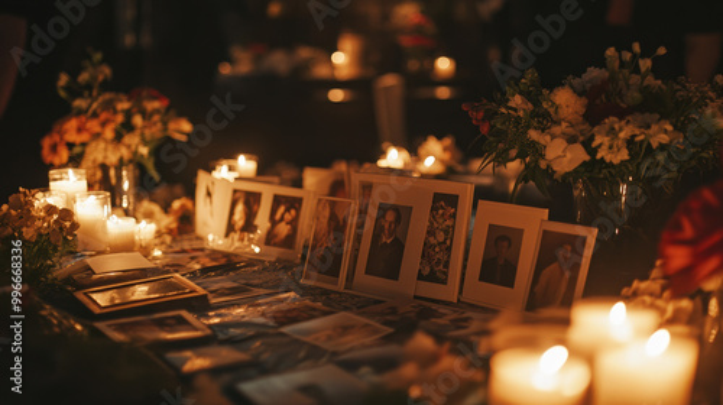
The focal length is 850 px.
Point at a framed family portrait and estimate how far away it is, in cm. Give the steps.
Location: (140, 294)
Opposite edges: (80, 300), (201, 288)
Apparent size = √((201 - 80)² + (300 - 288)²) = 122 px
Actual size ≈ 16.2 cm
Depth = focal length · actual size / apparent size = 850 · 16.2 / 122 = 112.9 cm
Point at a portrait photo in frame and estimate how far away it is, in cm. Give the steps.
Location: (417, 233)
Opposite edges: (396, 175), (433, 297)
Apparent size = √((433 - 396)² + (297 - 175)²) = 127 px
Actual size ≈ 17.4 cm
Depth = focal length · actual size / apparent size = 850 · 17.4 / 127 = 116.5 cm
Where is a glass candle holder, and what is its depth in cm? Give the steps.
Location: (93, 220)
Opposite edges: (93, 191), (93, 250)
Apparent size = 250 - 191 = 59 px
Actual size ≈ 9.5 cm
Depth = focal length · actual size / apparent size = 850 · 9.5 / 59 = 136.9 cm
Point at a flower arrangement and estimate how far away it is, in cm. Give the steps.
Location: (109, 123)
Opposite edges: (57, 122), (191, 126)
Apparent size = √((191 - 57)² + (126 - 122)²) = 134 px
Actual size ≈ 23.7 cm
Depth = focal length · actual size / apparent size = 850 · 23.7 / 134 = 150.3 cm
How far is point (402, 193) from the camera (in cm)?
119.3
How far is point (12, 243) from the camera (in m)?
1.15
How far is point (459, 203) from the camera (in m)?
1.16
